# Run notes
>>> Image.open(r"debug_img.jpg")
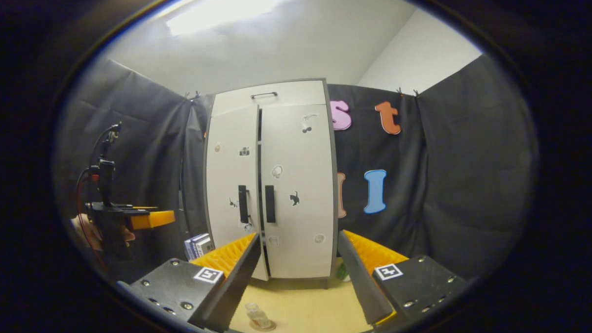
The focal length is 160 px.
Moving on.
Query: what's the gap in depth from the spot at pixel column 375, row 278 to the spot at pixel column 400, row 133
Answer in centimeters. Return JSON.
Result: {"estimate_cm": 89.7}
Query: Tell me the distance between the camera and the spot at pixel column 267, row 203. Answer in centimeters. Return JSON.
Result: {"estimate_cm": 49.4}
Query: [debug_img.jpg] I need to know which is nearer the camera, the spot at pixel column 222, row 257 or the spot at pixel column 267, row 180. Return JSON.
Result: {"estimate": "spot at pixel column 222, row 257"}
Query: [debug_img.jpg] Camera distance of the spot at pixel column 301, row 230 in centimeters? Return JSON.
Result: {"estimate_cm": 53.0}
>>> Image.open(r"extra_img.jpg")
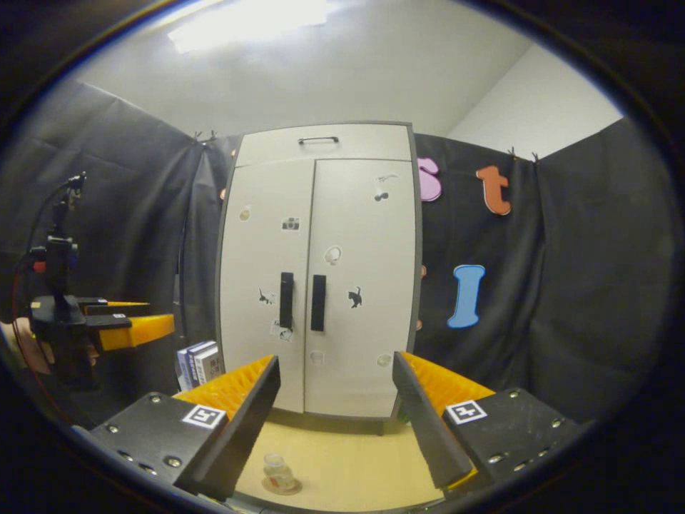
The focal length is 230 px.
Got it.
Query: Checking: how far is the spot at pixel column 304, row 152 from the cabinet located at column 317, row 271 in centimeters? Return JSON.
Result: {"estimate_cm": 40.0}
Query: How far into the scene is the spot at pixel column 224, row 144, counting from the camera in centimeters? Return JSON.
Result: {"estimate_cm": 101.5}
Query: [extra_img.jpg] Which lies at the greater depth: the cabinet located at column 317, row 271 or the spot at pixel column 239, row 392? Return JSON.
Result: {"estimate": "cabinet located at column 317, row 271"}
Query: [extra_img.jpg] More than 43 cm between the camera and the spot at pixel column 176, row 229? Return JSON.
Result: {"estimate": true}
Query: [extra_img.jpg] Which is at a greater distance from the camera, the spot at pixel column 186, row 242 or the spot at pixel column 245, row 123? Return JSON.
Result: {"estimate": "spot at pixel column 245, row 123"}
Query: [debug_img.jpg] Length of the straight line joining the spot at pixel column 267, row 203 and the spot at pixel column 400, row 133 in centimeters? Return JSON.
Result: {"estimate_cm": 106.5}
